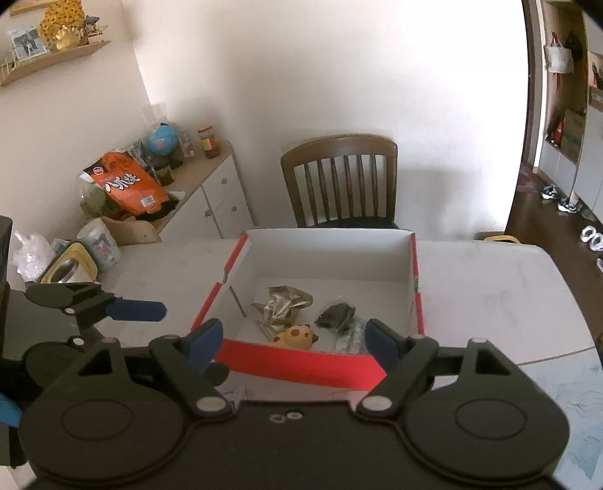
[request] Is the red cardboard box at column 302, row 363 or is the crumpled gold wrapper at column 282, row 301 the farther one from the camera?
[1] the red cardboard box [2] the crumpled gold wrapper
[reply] 2
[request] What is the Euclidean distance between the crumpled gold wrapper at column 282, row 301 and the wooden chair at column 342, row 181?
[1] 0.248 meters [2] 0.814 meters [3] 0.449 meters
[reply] 2
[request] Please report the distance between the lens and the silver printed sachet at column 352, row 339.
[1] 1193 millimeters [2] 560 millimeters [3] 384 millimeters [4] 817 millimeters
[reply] 3
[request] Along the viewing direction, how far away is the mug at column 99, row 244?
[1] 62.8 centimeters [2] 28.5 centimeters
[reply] 1
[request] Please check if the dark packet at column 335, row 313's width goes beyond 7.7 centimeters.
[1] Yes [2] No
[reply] 2
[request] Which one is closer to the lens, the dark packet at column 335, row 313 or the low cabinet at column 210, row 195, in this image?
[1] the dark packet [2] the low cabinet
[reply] 1
